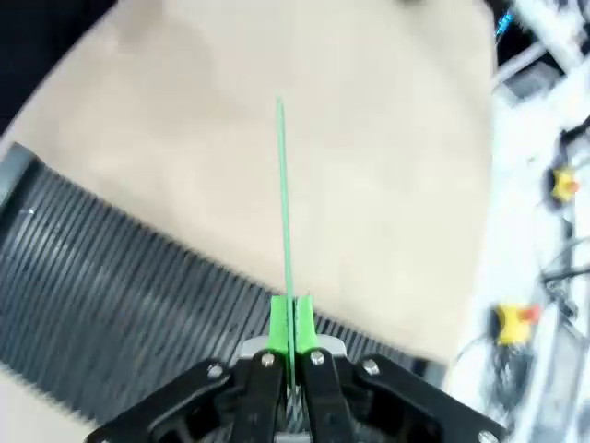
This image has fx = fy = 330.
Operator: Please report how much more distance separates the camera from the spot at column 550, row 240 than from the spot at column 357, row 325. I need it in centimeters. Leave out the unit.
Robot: 44.2
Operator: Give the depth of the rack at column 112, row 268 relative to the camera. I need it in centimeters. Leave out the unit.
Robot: 24.7
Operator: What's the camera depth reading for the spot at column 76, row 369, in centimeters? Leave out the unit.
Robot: 21.5
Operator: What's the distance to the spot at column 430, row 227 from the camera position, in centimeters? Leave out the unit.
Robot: 40.2
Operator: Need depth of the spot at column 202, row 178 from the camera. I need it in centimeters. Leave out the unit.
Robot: 31.4
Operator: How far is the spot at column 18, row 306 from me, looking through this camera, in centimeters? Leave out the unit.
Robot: 20.7
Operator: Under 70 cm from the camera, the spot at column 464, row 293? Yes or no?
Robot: yes
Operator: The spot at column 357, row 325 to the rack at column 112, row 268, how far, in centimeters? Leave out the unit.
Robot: 24.4
